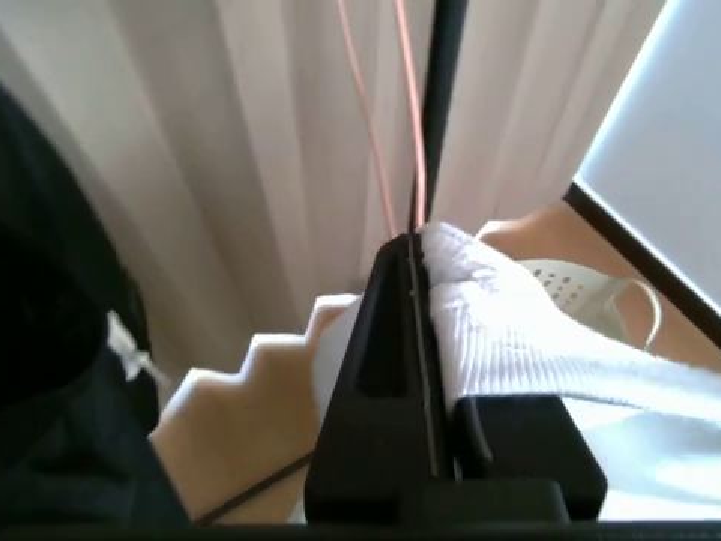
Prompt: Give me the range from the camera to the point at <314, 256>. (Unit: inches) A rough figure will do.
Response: That's 48 in.

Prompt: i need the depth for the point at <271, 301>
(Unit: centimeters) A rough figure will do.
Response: About 122 cm from the camera.

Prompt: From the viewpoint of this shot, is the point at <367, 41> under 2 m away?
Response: yes

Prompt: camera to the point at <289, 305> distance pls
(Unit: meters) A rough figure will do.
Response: 1.25 m, roughly.

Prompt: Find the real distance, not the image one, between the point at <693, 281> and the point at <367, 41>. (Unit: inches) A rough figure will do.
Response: Straight line: 47 in.

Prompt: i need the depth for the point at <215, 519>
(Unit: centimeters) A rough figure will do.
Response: 112 cm.

